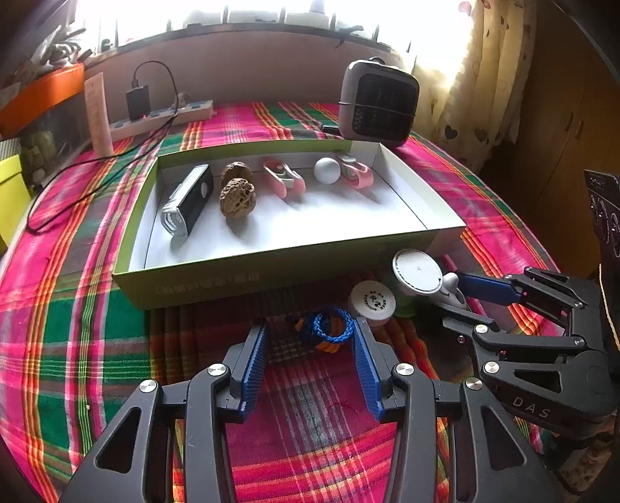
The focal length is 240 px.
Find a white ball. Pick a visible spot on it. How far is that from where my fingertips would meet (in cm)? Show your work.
Where the fingertips would meet: at (309, 325), depth ≈ 13.1 cm
White ball: at (326, 170), depth ≈ 21.5 cm
Ahead = object depth − fingertip depth = 21.5 − 13.1 = 8.4 cm
Right of the fingertips ≈ 1.6 cm
Down from the fingertips ≈ -12.2 cm
Distance = √(ahead² + right² + down²) = √(8.4² + 1.6² + (-12.2)²) = 14.9 cm
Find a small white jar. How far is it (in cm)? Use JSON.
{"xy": [371, 304], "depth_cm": 12.6}
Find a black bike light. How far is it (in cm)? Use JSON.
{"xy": [188, 203], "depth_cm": 15.6}
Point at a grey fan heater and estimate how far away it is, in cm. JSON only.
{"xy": [378, 103], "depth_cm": 27.4}
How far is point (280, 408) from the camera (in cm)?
10.2
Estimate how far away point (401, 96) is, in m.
0.27
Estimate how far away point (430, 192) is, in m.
0.19
